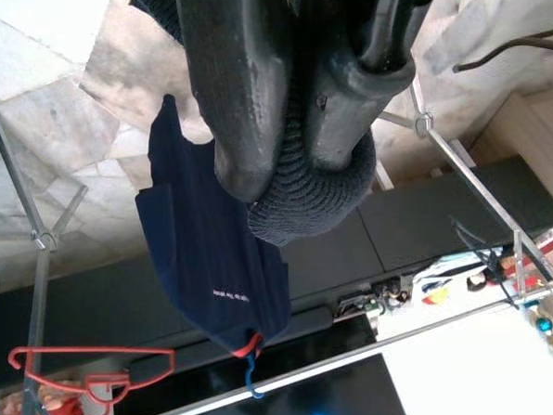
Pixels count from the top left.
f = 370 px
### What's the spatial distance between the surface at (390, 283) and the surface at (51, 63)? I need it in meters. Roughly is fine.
1.25 m

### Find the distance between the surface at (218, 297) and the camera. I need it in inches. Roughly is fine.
29 in

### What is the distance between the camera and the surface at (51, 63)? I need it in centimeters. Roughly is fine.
88 cm

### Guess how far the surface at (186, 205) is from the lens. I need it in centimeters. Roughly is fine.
78 cm

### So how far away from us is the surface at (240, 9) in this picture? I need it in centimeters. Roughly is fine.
8 cm

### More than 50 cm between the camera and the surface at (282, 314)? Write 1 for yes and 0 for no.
1

